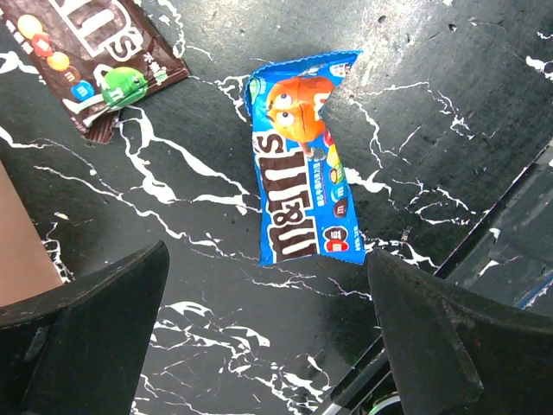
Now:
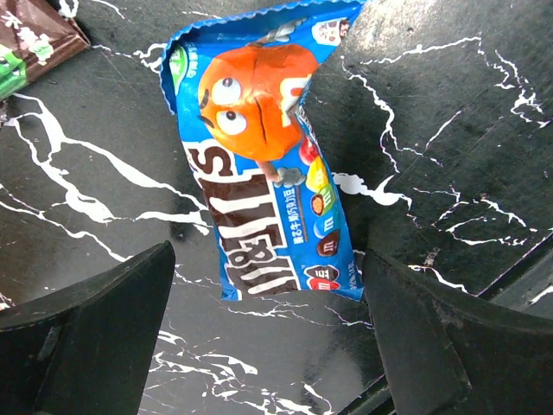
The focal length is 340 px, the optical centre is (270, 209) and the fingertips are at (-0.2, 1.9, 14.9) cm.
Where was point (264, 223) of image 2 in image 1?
[299, 189]
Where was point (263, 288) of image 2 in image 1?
[292, 249]
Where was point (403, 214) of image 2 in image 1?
[385, 199]
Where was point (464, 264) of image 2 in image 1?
[429, 239]
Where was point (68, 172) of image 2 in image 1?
[150, 162]
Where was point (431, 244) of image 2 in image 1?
[405, 223]
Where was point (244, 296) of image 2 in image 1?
[278, 257]
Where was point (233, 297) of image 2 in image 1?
[269, 260]
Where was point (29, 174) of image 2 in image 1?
[120, 163]
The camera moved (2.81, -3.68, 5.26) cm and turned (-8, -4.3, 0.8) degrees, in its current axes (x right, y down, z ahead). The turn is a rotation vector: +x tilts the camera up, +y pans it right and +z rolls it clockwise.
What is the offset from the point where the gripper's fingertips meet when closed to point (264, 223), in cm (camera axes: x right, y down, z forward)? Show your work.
Match in image 1: (299, 189)
Lens distortion: small
Without the rotation = (299, 189) rotated by (8, 4.3, -0.8) degrees = (325, 140)
Shift in y = 140 - 223 = -83 px
Pixels from centre = 140 - 209 = -69 px
Depth = (focal length * move down - pixels from centre * move ahead) / shift = (340 * (-3.68) - (-69) * 5.26) / (-83) = (-1251.2 - (-362.94)) / (-83) = -888.26 / (-83) = 10.7 cm
Right of the camera = (x - centre x) * depth / focal length = (264 - 270) * 10.7 / 340 = -0.2 cm
Down from the camera = (y - centre y) * depth / focal length = (223 - 209) * 10.7 / 340 = 0.4 cm
Offset = (right, down, depth) - fingertips = (-0.2, 0.4, 10.7) - (-0.2, 1.9, 14.9) = (0.0, -1.5, -4.2) cm
Would the fingertips close on that exact spot? no
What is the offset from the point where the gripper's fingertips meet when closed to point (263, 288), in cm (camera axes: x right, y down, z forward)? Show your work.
Match in image 1: (292, 249)
Lens distortion: small
Without the rotation = (292, 249) rotated by (8, 4.3, -0.8) degrees = (318, 201)
Shift in y = 201 - 288 = -87 px
Pixels from centre = 201 - 209 = -8 px
Depth = (focal length * move down - pixels from centre * move ahead) / shift = (340 * (-3.68) - (-8) * 5.26) / (-87) = (-1251.2 - (-42.08)) / (-87) = -1209.12 / (-87) = 13.9 cm
Right of the camera = (x - centre x) * depth / focal length = (263 - 270) * 13.9 / 340 = -0.3 cm
Down from the camera = (y - centre y) * depth / focal length = (288 - 209) * 13.9 / 340 = 3.2 cm
Offset = (right, down, depth) - fingertips = (-0.3, 3.2, 13.9) - (-0.2, 1.9, 14.9) = (-0.1, 1.3, -1.0) cm
Would the fingertips close on that exact spot? yes
